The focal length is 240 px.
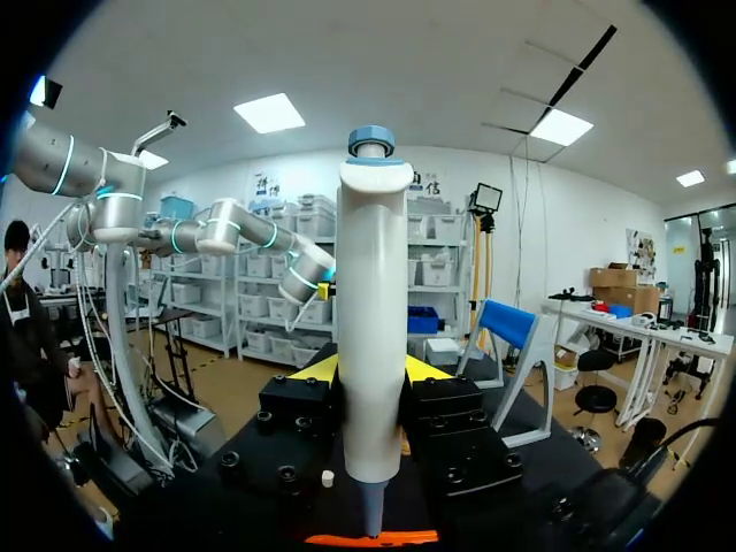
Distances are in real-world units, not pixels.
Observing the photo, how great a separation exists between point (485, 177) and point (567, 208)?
132.8 centimetres

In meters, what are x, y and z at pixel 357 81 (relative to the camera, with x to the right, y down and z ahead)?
(-0.134, -1.578, 1.587)

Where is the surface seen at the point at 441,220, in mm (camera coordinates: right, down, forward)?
(619, -445, 2123)

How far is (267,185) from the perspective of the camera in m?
2.880

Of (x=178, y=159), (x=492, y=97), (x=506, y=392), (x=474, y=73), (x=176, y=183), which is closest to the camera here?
(x=506, y=392)

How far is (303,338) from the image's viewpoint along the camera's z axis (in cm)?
242.6

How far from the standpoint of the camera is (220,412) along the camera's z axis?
1.301 m

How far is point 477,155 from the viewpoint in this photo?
2.607 m

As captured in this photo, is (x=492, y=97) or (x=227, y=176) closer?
(x=492, y=97)

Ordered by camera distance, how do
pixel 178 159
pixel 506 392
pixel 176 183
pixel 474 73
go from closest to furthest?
1. pixel 506 392
2. pixel 474 73
3. pixel 178 159
4. pixel 176 183

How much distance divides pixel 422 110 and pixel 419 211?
111.9 centimetres

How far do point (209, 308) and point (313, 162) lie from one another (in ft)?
7.347

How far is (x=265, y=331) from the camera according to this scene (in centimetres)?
252.3

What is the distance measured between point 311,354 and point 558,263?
10.211ft

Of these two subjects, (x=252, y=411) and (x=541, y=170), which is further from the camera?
(x=541, y=170)

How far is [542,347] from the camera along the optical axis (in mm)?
319

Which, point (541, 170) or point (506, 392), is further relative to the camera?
point (541, 170)

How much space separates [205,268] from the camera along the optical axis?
7.810 ft

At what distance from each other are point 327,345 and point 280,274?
1.543 m

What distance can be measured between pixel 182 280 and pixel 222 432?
9.631ft

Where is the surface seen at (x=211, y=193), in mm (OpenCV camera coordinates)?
(-2479, -1152, 2984)

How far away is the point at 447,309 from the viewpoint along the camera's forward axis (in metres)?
2.606

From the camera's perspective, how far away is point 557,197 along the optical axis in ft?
8.148
